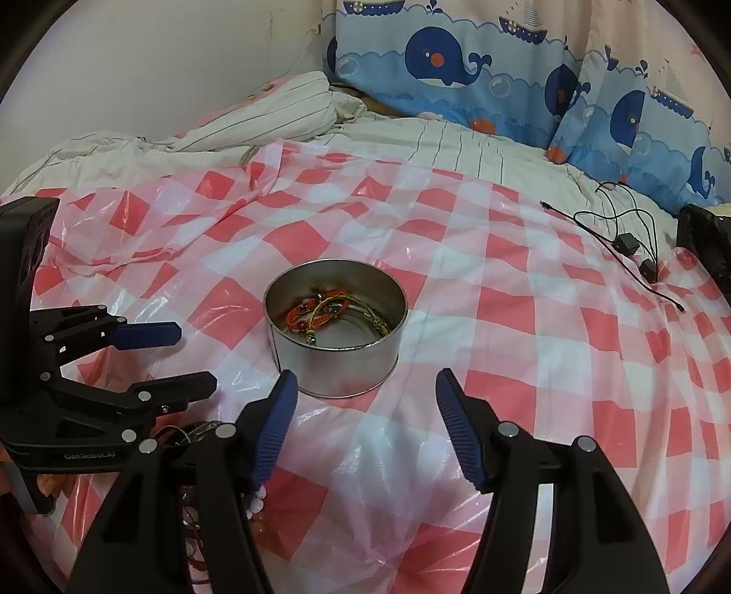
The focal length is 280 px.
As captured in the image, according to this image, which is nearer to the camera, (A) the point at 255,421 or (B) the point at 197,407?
(A) the point at 255,421

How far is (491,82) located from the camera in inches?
25.48

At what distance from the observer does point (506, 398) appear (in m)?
0.17

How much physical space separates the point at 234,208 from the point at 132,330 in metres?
0.24

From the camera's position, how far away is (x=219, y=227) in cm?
30.0

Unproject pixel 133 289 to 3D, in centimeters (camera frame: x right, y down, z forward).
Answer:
(-25.6, -2.0, 23.1)

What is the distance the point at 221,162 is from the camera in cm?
49.1

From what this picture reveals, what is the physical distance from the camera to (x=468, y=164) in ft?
1.88

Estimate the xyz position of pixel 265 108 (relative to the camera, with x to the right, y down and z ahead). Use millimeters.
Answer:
(-256, -504, 551)

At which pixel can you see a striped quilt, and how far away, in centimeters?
(273, 119), 56.3 centimeters

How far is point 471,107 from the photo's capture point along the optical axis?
0.73 metres

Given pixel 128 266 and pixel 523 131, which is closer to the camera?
pixel 128 266

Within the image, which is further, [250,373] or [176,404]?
[250,373]

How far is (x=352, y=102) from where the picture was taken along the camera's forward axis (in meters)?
0.75

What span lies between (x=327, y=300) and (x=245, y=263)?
8.9 centimetres

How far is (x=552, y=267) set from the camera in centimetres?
29.6

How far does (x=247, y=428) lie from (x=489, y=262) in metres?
0.29

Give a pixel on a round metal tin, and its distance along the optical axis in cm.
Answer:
(336,327), 22.9 cm

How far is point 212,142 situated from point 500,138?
2.769 feet

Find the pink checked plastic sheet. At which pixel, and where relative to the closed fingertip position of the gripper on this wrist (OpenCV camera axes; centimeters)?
[525,320], offset (14.2, -2.5, 9.6)
